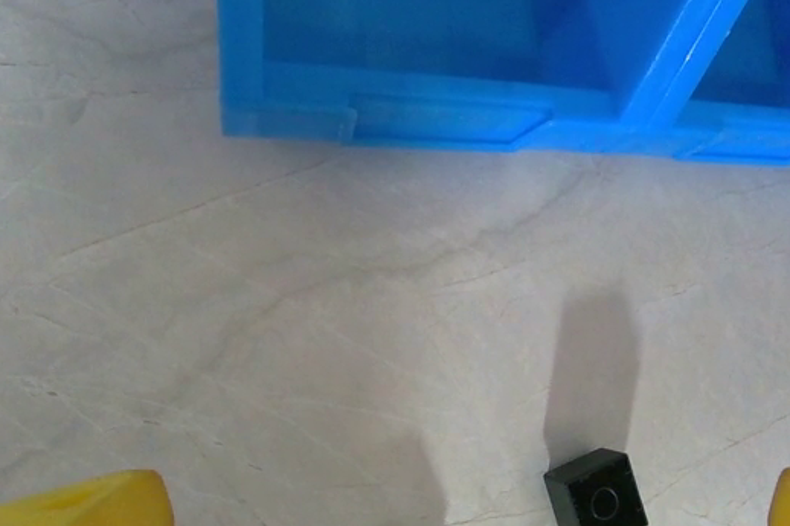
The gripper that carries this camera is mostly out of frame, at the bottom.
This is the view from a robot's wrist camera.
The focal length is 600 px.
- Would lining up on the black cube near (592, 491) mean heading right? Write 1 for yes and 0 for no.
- 1
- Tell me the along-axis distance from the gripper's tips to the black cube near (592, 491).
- It's 10.9 cm.
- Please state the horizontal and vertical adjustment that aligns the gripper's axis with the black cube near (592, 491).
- Move the gripper 5.1 cm to the right and 11.1 cm down.
